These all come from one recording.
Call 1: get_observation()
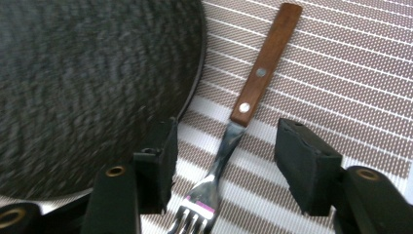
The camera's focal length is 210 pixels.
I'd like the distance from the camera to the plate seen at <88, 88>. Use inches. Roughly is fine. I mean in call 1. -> 6 in
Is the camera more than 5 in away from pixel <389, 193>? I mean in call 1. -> no
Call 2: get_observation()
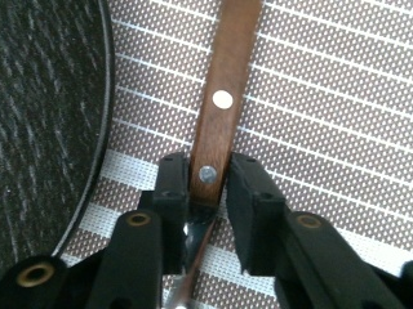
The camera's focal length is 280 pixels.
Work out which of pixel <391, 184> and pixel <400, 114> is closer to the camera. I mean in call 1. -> pixel <391, 184>
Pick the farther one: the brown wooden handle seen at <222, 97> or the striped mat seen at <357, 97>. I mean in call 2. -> the striped mat
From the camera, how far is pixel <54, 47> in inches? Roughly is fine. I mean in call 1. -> 7 in
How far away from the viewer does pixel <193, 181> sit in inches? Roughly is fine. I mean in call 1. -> 6 in
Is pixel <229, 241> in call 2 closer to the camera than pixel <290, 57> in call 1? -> yes
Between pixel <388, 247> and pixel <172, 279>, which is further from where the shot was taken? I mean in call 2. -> pixel <388, 247>
